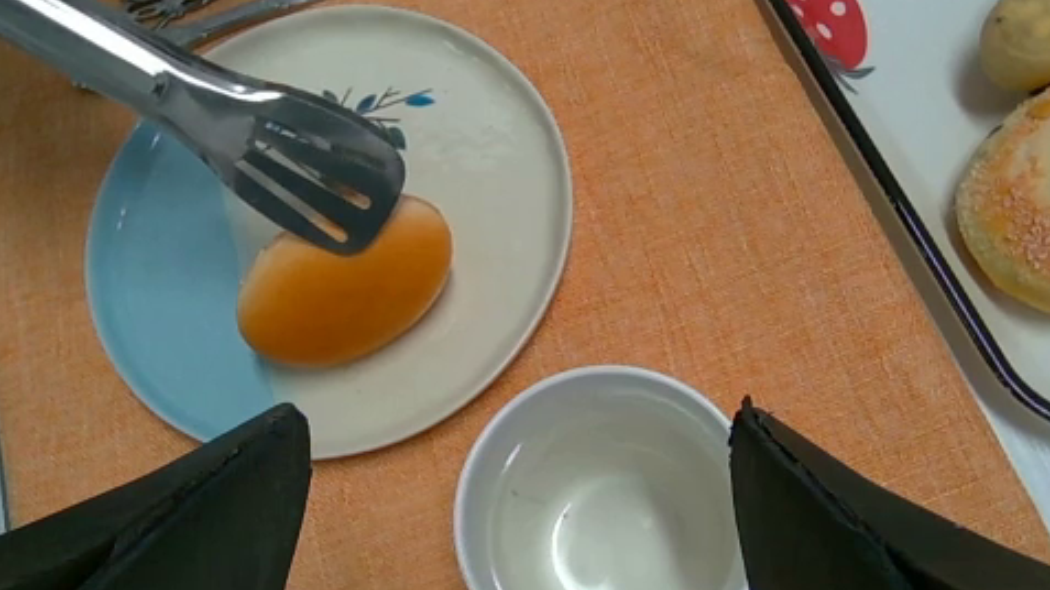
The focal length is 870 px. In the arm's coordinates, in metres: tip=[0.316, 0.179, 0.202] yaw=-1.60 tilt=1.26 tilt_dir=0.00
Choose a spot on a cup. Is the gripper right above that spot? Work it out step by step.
Cup: at (591, 518)
Where the gripper would land: (573, 552)
Error right in the image ≈ 0.006 m
Error up in the image ≈ 0.012 m
Image right, in the arm's axes = (cos(yaw), sin(yaw)) = (cos(-1.60), sin(-1.60)) = (-0.029, -1.000)
Image up, in the arm's axes = (-sin(yaw), cos(yaw)) = (1.000, -0.029)
Move = error right · image right + error up · image up = 0.006 · (-0.029, -1.000) + 0.012 · (1.000, -0.029) = (0.012, -0.006) m
New position = tip + move = (0.316, 0.179) + (0.012, -0.006) = (0.328, 0.173) m
Length of the move = √(0.012² + (-0.006)²) = 0.013 m
Lined up (within 0.02 m)? 0.013 < 0.02, so yes
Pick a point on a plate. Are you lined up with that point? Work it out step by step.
Plate: at (170, 252)
Where the gripper would land: (573, 552)
Error right in the image ≈ -0.174 m
Error up in the image ≈ 0.125 m
Image right, in the arm's axes = (cos(yaw), sin(yaw)) = (cos(-1.60), sin(-1.60)) = (-0.029, -1.000)
Image up, in the arm's axes = (-sin(yaw), cos(yaw)) = (1.000, -0.029)
Move = error right · image right + error up · image up = -0.174 · (-0.029, -1.000) + 0.125 · (1.000, -0.029) = (0.130, 0.170) m
New position = tip + move = (0.316, 0.179) + (0.130, 0.170) = (0.446, 0.349) m
Length of the move = √(0.130² + 0.170²) = 0.214 m
Lined up (within 0.02 m)? 0.214 ≥ 0.02, so no
